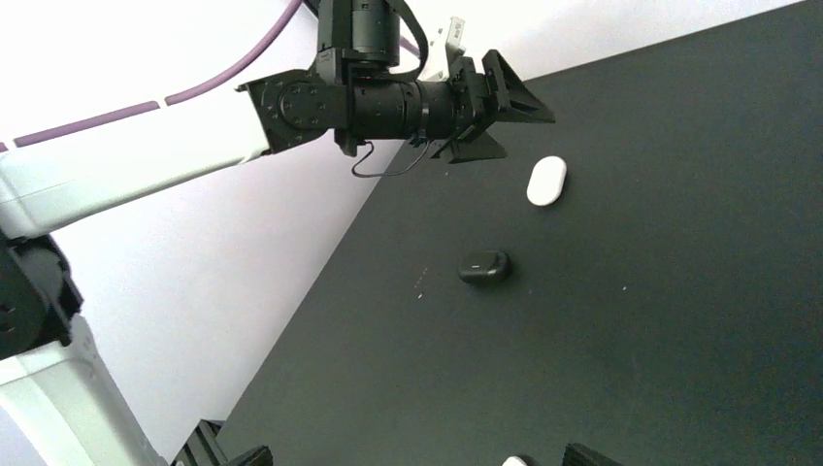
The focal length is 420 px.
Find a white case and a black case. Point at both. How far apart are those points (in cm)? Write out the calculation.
White case: at (547, 181), depth ≈ 48.4 cm
Black case: at (484, 265), depth ≈ 45.8 cm
Difference across the image ≈ 12.3 cm
Depth difference = 48.4 - 45.8 = 2.6 cm
Total distance = √(difference across the image² + depth difference²) = √(12.3² + 2.6²) = 12.6 cm
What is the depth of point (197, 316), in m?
0.697
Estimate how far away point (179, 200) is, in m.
0.672
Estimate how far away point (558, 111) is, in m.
0.580
